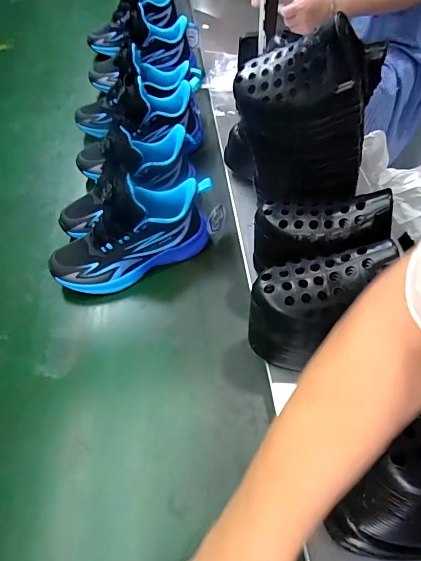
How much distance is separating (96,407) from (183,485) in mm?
146

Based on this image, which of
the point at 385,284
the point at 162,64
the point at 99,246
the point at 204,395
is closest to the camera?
the point at 385,284

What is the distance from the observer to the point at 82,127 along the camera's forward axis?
80.8cm

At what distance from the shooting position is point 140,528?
406mm

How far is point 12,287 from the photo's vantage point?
61.4 centimetres

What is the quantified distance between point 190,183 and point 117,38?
676 millimetres

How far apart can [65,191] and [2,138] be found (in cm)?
23.5

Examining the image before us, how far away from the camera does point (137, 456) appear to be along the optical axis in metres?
0.452

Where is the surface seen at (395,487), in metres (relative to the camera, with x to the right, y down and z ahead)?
(0.135, 0.151, 0.270)

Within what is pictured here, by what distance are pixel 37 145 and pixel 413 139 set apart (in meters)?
0.974

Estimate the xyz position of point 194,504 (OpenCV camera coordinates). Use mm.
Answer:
(-17, 249, 419)

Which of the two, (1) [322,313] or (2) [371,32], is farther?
(2) [371,32]

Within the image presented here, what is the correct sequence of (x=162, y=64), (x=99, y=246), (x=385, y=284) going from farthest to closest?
1. (x=162, y=64)
2. (x=99, y=246)
3. (x=385, y=284)

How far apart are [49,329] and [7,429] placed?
14.0 cm

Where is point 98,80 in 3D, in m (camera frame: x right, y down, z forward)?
(-0.246, -0.438, 0.887)

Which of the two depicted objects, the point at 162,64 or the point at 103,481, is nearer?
the point at 103,481

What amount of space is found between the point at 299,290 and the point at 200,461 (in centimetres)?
23.1

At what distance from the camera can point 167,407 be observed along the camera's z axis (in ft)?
1.590

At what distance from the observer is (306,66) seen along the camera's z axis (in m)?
0.398

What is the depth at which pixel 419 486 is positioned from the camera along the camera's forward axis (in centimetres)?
26.3

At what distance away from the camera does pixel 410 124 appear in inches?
41.89

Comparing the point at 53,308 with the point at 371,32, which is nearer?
the point at 53,308

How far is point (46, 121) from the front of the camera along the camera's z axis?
885 mm
